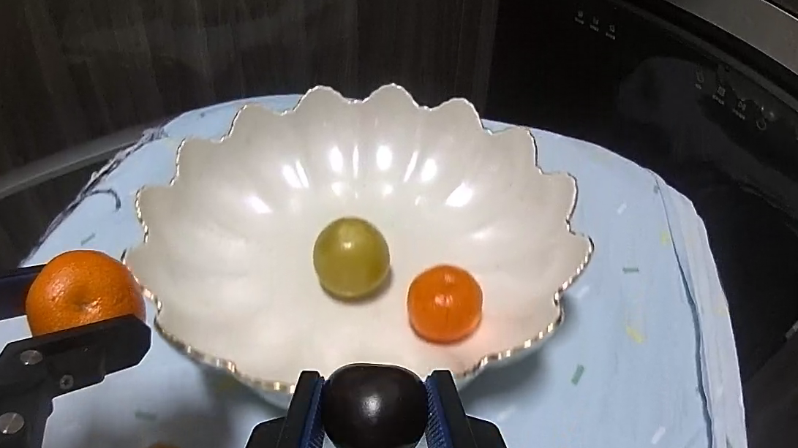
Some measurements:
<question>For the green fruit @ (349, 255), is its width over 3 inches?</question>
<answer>No</answer>
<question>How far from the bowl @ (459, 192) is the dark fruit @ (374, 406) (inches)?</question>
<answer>10.3</answer>
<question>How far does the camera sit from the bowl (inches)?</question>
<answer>13.5</answer>
